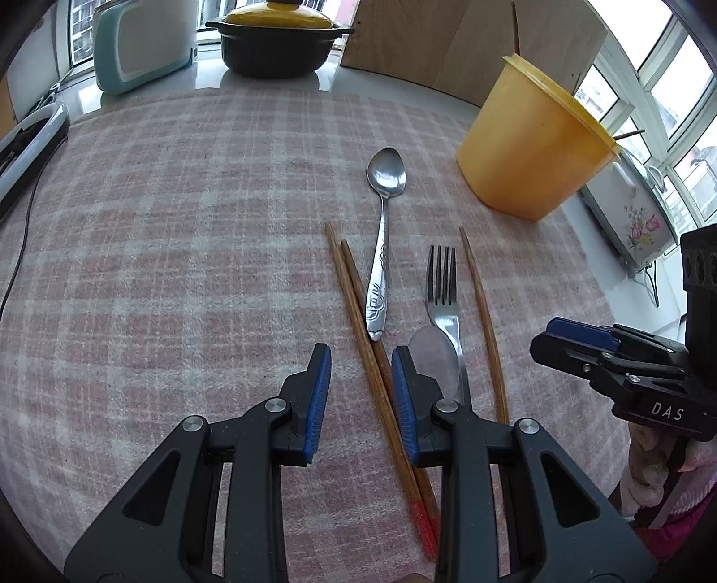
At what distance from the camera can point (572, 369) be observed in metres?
0.11

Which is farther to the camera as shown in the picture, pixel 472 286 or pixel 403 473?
pixel 472 286

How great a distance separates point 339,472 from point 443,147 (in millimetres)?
318

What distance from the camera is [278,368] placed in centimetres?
12.9

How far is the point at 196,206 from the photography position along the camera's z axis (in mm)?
155

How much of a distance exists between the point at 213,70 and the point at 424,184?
1.088 ft

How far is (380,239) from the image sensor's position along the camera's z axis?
18.0cm

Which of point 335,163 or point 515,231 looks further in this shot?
point 515,231

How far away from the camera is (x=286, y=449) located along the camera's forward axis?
0.06 m

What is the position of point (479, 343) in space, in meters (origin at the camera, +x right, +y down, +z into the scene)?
(0.081, 0.041, 0.172)

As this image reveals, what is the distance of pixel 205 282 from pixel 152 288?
3.4 centimetres

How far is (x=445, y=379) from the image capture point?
14.6cm

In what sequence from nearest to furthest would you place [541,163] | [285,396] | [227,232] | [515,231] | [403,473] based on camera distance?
[285,396] → [403,473] → [227,232] → [541,163] → [515,231]

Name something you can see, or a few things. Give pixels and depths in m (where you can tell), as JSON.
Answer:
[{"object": "yellow tub", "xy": [533, 143], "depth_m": 0.174}, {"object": "pink checked cloth", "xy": [179, 250], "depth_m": 0.139}, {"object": "ring light", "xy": [27, 143]}, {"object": "yellow lid", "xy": [278, 17]}, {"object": "clear plastic spoon", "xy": [434, 358]}, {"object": "metal spoon", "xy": [383, 224], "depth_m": 0.188}]

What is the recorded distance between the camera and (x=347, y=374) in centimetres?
13.8

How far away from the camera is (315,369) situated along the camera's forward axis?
0.323 ft

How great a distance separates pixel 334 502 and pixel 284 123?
28.6cm

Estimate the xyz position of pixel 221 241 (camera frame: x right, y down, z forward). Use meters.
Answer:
(-0.083, -0.025, 0.150)
